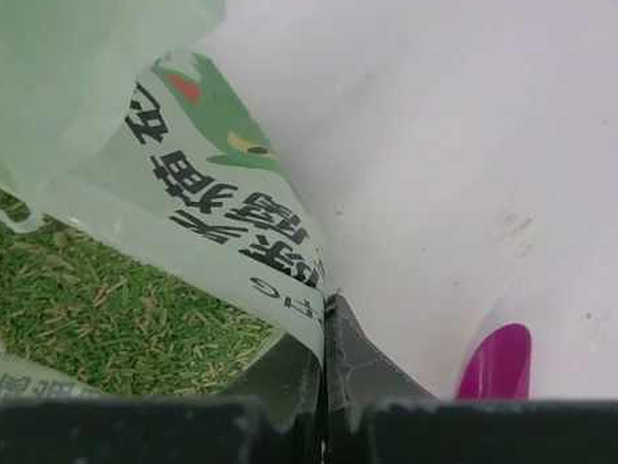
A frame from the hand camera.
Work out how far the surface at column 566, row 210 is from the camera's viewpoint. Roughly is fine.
It's about 16 in away.
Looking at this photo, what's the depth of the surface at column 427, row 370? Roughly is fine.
It's roughly 15 in from the lens.
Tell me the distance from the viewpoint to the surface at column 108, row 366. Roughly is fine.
The camera is 11 in from the surface at column 108, row 366.
